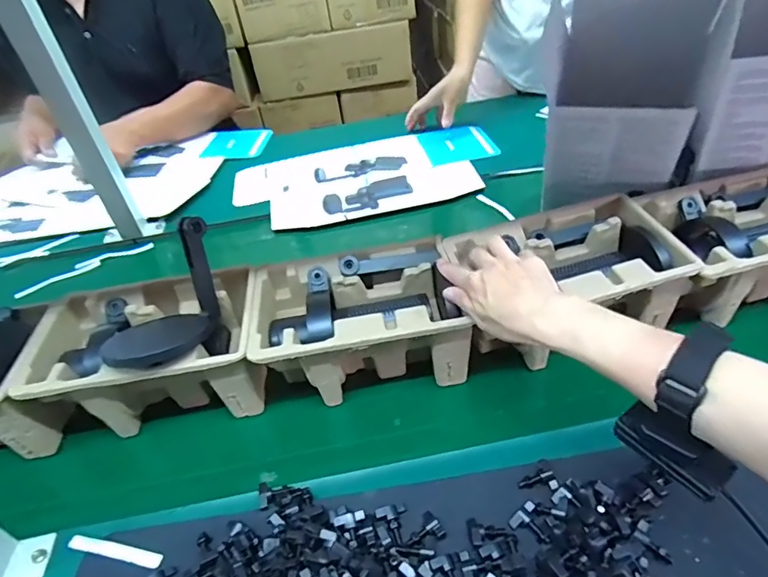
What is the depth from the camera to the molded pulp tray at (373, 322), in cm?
54.4
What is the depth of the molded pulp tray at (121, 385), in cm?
53.8
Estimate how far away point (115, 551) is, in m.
0.429
